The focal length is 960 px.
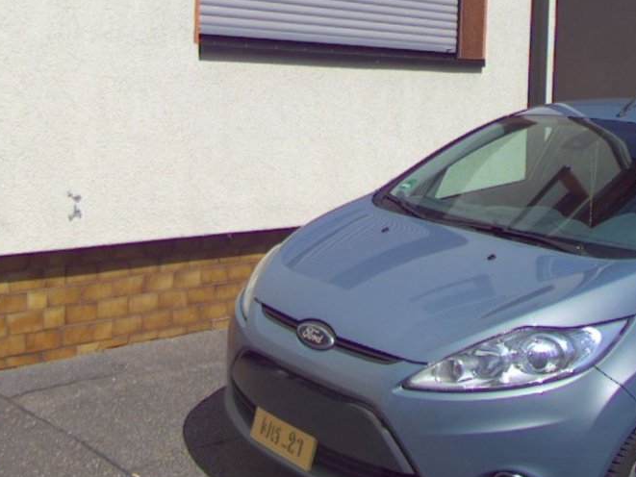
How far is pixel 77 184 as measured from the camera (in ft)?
15.4

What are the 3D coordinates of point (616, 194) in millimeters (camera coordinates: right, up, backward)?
(1482, 226, -5088)

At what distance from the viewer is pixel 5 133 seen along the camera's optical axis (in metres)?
4.34

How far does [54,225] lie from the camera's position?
461cm

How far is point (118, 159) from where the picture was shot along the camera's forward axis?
483cm

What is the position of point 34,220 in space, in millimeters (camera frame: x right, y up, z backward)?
(-1380, 74, -4523)

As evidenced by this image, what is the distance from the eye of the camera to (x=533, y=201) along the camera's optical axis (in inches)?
198

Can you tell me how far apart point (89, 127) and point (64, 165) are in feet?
0.76

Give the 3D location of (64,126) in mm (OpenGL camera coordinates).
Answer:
(-1256, 522, -4583)

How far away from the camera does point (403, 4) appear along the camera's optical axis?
258 inches

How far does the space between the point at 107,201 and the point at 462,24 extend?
3.34 meters

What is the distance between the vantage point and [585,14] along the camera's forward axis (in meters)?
12.8

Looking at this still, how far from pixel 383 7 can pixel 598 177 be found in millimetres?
1925

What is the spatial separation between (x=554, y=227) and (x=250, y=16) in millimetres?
2051

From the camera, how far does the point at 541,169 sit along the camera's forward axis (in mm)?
5123

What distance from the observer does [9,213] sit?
442 cm
